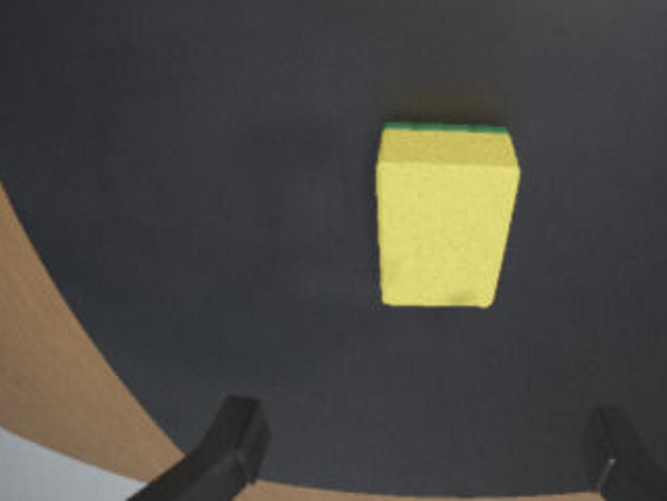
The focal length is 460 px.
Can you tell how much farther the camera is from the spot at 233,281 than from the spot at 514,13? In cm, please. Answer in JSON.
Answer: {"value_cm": 15.6}
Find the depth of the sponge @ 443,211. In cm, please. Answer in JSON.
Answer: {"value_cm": 19.8}
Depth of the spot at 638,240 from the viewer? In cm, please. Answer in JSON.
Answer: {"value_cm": 23.6}
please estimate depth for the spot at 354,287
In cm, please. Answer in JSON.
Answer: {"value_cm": 30.3}
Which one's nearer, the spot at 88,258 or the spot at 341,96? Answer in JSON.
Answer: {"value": "spot at 341,96"}
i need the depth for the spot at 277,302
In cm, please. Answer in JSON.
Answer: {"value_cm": 32.7}
